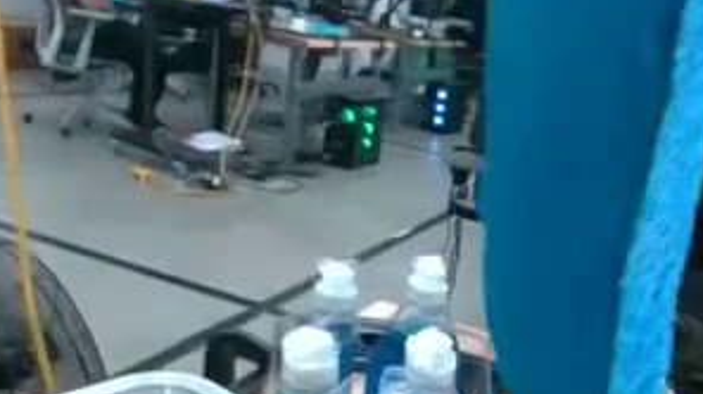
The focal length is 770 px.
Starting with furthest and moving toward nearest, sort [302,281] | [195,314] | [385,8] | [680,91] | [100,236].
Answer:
1. [385,8]
2. [100,236]
3. [302,281]
4. [195,314]
5. [680,91]

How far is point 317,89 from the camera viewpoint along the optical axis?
5.357m

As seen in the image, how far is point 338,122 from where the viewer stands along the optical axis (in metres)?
5.408

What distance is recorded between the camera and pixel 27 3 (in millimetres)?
5586

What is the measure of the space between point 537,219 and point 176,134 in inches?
197.17

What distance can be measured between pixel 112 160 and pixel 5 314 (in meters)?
3.441

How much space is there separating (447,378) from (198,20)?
473.0cm

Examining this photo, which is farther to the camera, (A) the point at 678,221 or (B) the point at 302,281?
(B) the point at 302,281

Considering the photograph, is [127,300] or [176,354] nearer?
[176,354]

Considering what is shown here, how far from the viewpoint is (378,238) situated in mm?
4091

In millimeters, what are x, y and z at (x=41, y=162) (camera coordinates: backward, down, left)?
(-4760, -170, 1698)

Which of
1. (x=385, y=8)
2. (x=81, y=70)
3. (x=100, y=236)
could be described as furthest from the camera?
(x=385, y=8)

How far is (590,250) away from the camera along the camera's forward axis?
12.0 cm

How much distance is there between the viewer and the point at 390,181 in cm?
521.6

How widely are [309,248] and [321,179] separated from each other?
1.387 m

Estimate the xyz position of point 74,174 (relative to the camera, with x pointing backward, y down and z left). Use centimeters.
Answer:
(-458.5, -10.2, 147.1)

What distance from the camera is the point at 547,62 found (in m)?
0.129

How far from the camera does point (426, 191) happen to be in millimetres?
5125

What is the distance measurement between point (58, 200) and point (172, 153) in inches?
37.18

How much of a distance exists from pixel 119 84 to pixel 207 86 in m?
0.608

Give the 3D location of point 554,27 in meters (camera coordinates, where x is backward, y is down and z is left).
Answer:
(-0.127, -0.028, -0.034)

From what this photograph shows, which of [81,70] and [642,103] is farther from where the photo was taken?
[81,70]

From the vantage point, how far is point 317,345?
43.3 cm
